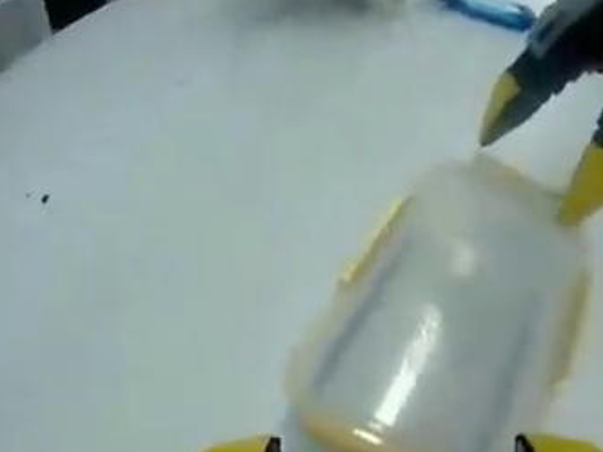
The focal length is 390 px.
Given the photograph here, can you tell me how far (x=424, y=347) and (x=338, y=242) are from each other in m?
0.096

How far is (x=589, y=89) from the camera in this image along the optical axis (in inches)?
16.89

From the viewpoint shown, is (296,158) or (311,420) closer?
(311,420)

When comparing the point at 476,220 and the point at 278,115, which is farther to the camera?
the point at 278,115

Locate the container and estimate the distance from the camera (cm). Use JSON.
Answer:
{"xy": [440, 331], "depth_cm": 22.4}

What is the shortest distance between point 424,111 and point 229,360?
0.300 metres

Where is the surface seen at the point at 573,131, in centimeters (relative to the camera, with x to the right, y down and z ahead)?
(30.5, -11.9, 35.7)

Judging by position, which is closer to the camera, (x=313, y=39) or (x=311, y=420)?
(x=311, y=420)

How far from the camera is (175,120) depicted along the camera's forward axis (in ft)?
1.265

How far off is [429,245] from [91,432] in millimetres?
270

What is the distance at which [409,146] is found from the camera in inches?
13.26

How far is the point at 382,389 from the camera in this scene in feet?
0.672

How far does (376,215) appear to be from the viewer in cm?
28.8

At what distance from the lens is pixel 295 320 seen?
0.238 metres

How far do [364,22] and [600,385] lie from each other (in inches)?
22.11

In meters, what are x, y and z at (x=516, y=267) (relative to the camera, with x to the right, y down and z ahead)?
(0.155, 0.029, 0.248)

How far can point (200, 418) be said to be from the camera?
7.93 inches

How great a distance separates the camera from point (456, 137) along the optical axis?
0.345 m
